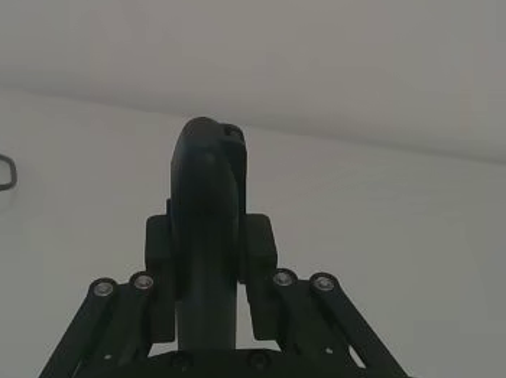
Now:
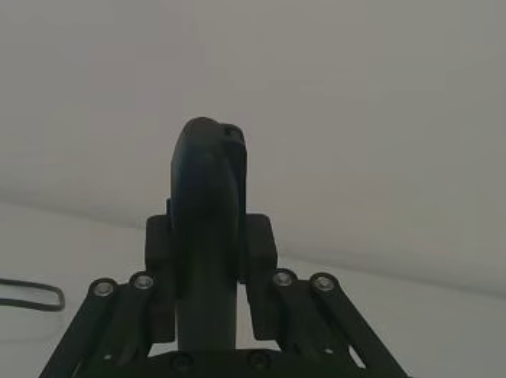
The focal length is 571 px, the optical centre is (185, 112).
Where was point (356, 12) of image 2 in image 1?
out of view
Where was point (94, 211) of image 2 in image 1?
[48, 87]
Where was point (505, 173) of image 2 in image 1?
[456, 33]
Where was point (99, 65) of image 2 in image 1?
out of view
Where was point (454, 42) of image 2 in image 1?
out of view
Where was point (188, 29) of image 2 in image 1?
out of view
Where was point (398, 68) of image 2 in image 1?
out of view
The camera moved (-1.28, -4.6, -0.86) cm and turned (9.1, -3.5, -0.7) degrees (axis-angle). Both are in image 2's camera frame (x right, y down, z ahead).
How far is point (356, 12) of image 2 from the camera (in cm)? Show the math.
Match in image 1: out of view, so can't triangulate
Depth by eye ≈ 55.0 cm
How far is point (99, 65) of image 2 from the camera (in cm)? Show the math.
Match in image 1: out of view, so can't triangulate
Depth by eye ≈ 66.6 cm
